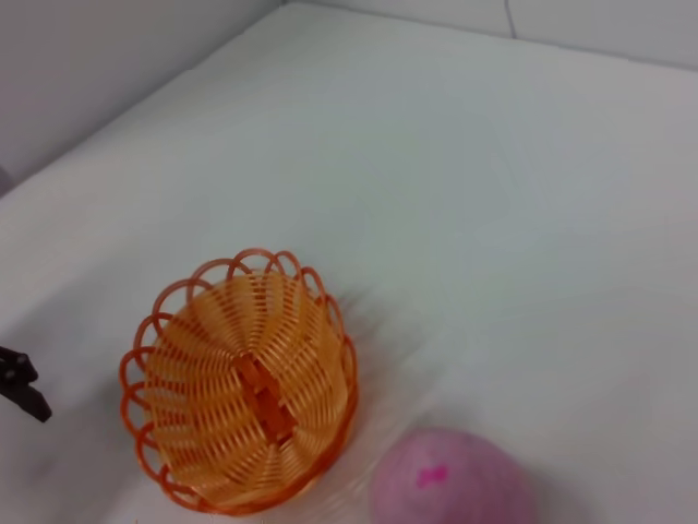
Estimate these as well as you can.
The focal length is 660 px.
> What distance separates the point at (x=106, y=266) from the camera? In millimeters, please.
550 mm
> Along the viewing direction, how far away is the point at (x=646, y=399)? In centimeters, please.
29.6 cm
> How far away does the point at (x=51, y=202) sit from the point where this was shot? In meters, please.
0.687 m
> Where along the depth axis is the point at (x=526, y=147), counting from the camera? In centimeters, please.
45.4 cm
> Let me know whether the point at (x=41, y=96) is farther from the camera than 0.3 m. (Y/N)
Y
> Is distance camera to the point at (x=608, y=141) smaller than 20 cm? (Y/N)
N
